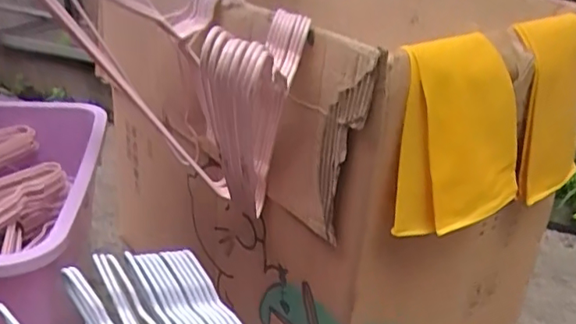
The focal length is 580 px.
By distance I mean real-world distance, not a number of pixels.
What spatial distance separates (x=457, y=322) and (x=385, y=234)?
0.378 meters

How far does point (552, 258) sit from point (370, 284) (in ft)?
3.331

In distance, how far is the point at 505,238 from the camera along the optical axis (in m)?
0.992

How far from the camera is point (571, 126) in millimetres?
955

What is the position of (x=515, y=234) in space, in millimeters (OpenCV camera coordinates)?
(396, 127, 1010)

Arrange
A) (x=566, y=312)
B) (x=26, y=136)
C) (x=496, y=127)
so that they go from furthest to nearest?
(x=566, y=312) > (x=26, y=136) > (x=496, y=127)

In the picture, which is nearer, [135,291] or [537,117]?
[135,291]

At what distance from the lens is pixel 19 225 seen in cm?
96.4

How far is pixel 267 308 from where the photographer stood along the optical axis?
98.0 centimetres

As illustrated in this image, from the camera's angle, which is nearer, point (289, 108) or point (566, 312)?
point (289, 108)

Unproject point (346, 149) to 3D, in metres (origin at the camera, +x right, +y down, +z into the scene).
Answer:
(0.071, -0.015, 0.707)

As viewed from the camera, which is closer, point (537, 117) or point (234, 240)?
point (537, 117)

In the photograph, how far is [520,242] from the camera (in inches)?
40.78

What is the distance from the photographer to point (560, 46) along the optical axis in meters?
0.844

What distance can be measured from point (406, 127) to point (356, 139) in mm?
62

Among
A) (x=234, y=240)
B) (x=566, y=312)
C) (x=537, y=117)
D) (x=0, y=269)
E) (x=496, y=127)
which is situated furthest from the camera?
(x=566, y=312)

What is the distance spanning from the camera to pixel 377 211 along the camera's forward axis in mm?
717

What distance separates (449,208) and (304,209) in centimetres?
19.6

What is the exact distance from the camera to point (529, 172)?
881 mm

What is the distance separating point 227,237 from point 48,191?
323 mm

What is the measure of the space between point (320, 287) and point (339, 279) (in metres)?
0.054

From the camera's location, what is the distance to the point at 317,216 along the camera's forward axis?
0.792 meters

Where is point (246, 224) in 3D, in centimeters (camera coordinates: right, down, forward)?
(-6.9, 10.4, 96.2)
